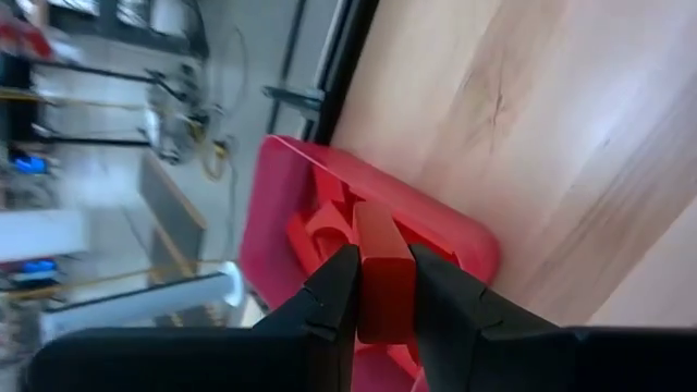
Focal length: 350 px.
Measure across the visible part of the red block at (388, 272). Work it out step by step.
Physical size ≈ 1.3 cm
Edge pixels: (363, 273), (415, 271)
Apparent size = sqrt((415 - 363)^2 + (273 - 271)^2) = 52 px
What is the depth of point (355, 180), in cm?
23.6
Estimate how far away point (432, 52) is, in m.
0.24
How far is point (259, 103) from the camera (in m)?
1.93
